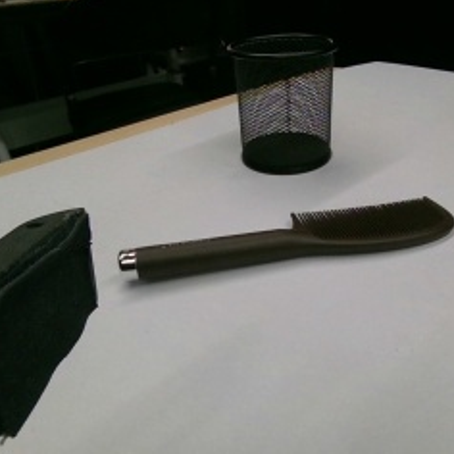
Can I get the width of the cup, in mm? Just the number.
76

The cup at (283, 100) to the comb at (293, 241), how far, in mm? Just the number.
126

Okay, and how long is the cup, in mm? Just the number.
123

